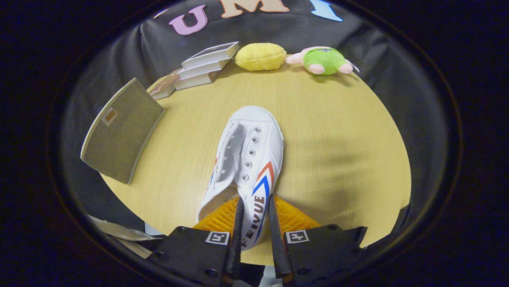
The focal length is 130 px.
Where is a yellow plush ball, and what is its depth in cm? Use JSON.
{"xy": [260, 56], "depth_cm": 29.2}
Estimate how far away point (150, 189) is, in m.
0.20
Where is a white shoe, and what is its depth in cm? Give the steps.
Position in the image: (251, 146)
Endpoints: (214, 167), (274, 185)
Span in pixels = sqrt((274 - 214)^2 + (185 - 167)^2) = 63 px
Actual span: about 7.4 cm
Distance = focal length * actual span / span in pixels = 130 * 7.4 / 63 = 15.3 cm
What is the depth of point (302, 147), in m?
0.21
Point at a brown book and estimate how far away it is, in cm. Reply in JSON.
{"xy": [163, 89], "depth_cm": 35.3}
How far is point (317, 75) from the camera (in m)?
0.31
